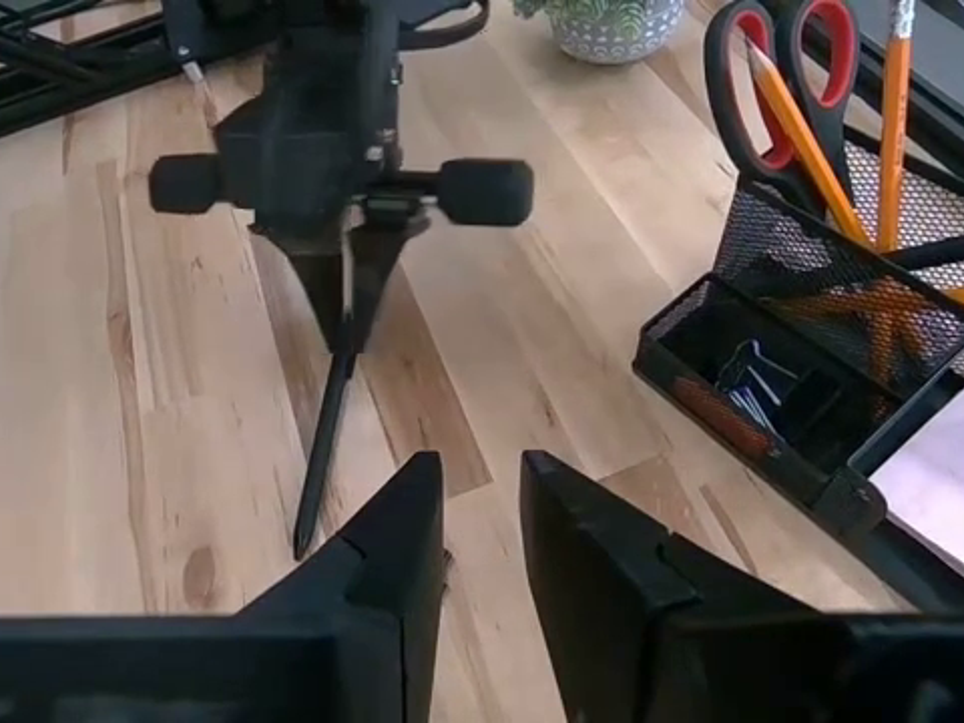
[INFO] measured fingertip distance to the orange pencil at x=770, y=83 (mm): 223
[INFO] the organizer at x=820, y=330 depth estimate (mm): 291
[INFO] gripper-frame vertical shift to the red-handled scissors at x=780, y=179 (mm; count up as positive): 33
[INFO] the red-handled scissors at x=780, y=179 L-R distance from jaws (mm; positive means right): 131
[INFO] the organizer at x=820, y=330 L/R: right
[INFO] the red-handled scissors at x=780, y=179 camera depth (mm): 262
